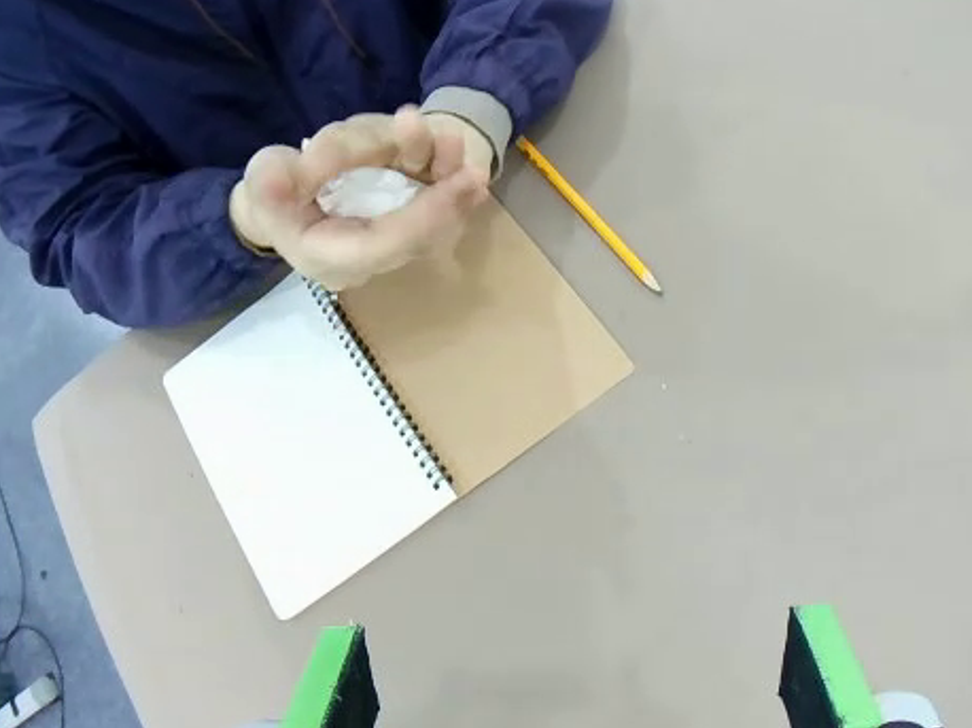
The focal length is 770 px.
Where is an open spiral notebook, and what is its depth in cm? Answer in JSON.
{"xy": [336, 438], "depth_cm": 49.9}
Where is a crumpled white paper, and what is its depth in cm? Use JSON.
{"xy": [370, 194], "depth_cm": 37.6}
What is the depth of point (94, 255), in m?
0.481
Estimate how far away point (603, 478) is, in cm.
45.6
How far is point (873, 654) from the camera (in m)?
0.389
